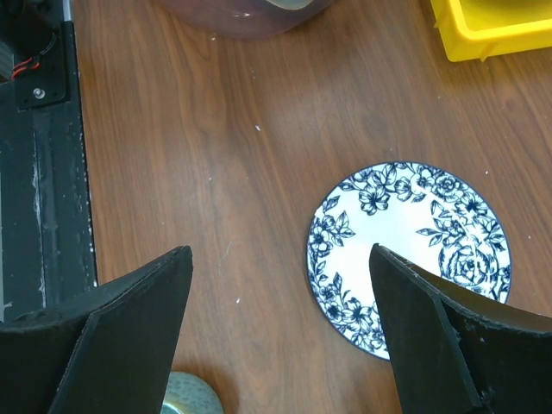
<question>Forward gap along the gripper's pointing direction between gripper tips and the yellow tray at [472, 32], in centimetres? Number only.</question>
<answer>31.0</answer>
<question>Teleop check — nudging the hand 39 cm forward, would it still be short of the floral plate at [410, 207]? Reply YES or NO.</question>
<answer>NO.</answer>
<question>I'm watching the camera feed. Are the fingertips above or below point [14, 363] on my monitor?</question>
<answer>Above.</answer>
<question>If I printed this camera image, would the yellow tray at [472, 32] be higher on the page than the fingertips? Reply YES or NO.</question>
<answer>YES.</answer>
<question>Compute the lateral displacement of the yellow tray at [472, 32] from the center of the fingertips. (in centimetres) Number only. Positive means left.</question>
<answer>-21.1</answer>
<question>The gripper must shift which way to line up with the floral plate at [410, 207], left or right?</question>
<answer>right</answer>
